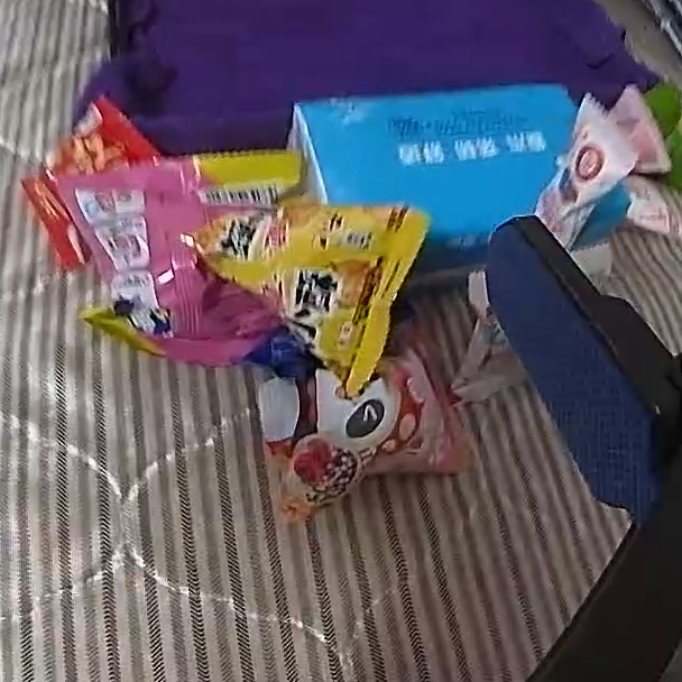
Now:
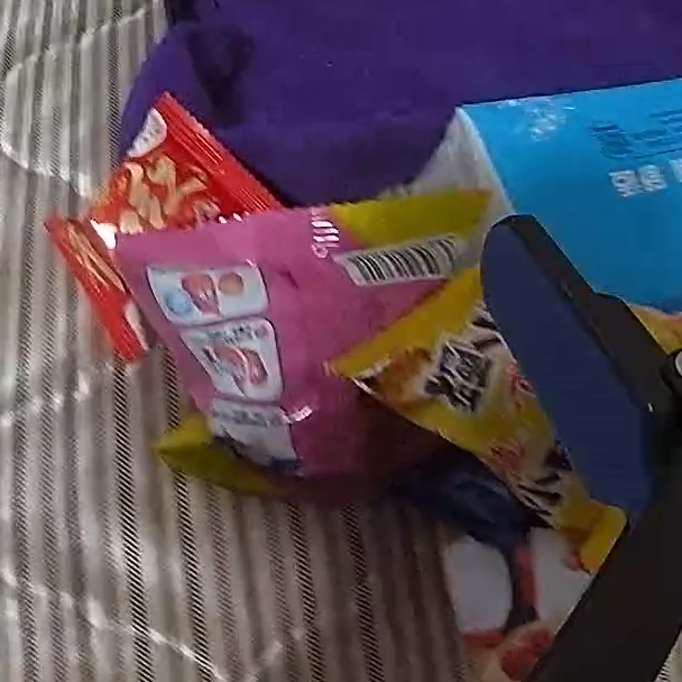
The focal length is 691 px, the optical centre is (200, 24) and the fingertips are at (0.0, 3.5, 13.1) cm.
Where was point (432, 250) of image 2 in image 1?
[260, 190]
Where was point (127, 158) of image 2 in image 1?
[75, 134]
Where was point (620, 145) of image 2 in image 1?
[413, 131]
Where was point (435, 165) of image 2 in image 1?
[288, 148]
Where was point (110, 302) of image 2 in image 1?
[59, 227]
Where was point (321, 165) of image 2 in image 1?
[204, 141]
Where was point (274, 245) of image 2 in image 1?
[157, 179]
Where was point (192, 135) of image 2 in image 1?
[116, 120]
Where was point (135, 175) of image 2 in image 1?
[77, 145]
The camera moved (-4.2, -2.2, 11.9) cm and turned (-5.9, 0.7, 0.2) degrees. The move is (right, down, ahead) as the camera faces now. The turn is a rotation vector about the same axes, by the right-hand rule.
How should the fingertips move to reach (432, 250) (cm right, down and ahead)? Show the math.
Match in image 1: (260, 190)
Lens distortion: too large to triangulate
Estimated depth ≈ 17.5 cm
Right of the camera ≈ 6.4 cm
Down from the camera ≈ 6.2 cm
Offset = (right, down, depth) - fingertips = (6.4, 6.2, 17.5) - (0.0, 3.5, 13.1) = (6.4, 2.7, 4.4) cm
Between the fingers? no
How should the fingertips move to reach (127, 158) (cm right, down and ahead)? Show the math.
Match in image 1: (75, 134)
Lens distortion: small
Corrected for the turn = (75, 134) rotated by (5.9, -0.7, -0.2) degrees = (68, 63)
Parallax in y = 63 - 158 = -95 px
Pixels from centre = 63 - 24 = 39 px
Depth = (focal length · move down - pixels from centre · move ahead) / parallax = (691 · (-2.2) - 39 · 11.9) / (-95) = (-1520.2 - 464.1) / (-95) = -1984.3 / (-95) = 20.9 cm
Right of the camera = (x - centre x) · depth / focal length = (127 - 200) · 20.9 / 691 = -2.2 cm
Down from the camera = (y - centre y) · depth / focal length = (158 - 24) · 20.9 / 691 = 4.1 cm
Offset = (right, down, depth) - fingertips = (-2.2, 4.1, 20.9) - (0.0, 3.5, 13.1) = (-2.2, 0.6, 7.8) cm
Between the fingers? no
